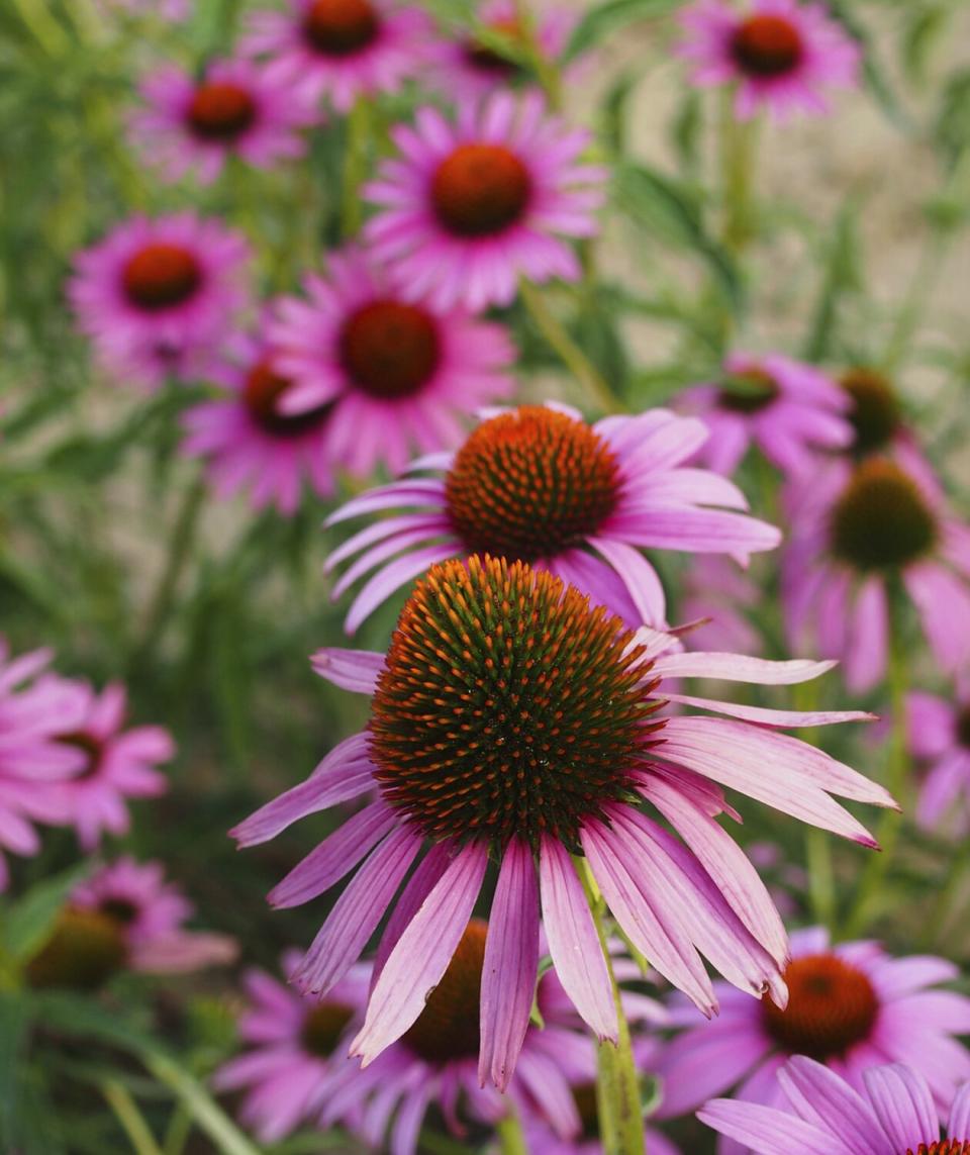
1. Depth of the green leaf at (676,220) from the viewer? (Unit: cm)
50.7
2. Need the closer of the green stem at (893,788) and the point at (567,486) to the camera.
point at (567,486)
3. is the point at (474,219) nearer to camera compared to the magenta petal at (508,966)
no
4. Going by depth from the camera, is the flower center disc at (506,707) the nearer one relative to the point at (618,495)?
yes
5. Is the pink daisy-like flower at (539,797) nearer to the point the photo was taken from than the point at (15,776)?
yes
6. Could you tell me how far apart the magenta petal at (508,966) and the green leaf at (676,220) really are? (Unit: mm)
299
